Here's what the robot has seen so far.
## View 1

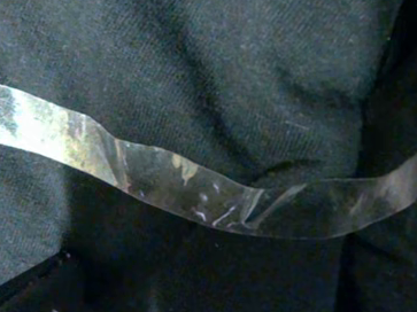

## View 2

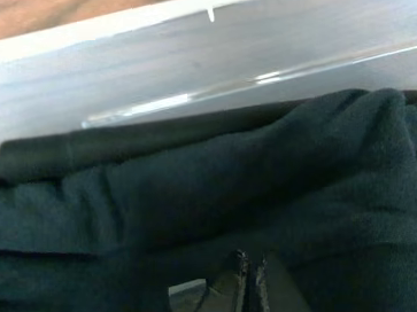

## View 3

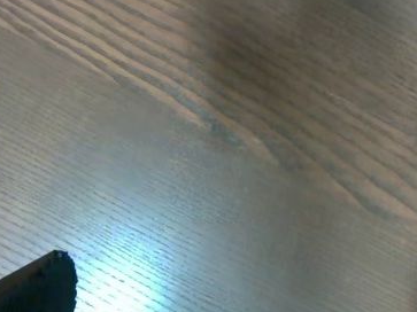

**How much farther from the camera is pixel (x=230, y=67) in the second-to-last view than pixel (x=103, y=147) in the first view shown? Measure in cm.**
4.3 cm

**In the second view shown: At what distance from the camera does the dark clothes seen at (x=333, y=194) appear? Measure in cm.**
approx. 12.5 cm

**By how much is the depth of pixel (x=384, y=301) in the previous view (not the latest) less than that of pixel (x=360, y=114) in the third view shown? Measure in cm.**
17.9 cm

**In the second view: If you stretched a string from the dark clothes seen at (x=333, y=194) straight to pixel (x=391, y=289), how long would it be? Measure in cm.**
approx. 3.4 cm

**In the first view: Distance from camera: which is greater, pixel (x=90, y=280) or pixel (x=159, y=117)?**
pixel (x=90, y=280)

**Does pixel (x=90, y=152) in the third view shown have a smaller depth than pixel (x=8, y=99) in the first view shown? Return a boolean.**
false

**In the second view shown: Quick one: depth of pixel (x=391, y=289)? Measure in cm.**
approx. 10.9 cm

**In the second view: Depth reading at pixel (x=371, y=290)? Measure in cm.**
approx. 11.0 cm

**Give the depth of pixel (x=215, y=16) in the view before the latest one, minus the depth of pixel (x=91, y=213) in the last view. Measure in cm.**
-18.0 cm

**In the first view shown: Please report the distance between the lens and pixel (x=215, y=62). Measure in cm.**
approx. 6.9 cm

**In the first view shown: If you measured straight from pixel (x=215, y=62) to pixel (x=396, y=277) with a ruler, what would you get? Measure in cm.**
approx. 5.7 cm

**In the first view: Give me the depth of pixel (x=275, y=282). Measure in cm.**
approx. 8.0 cm

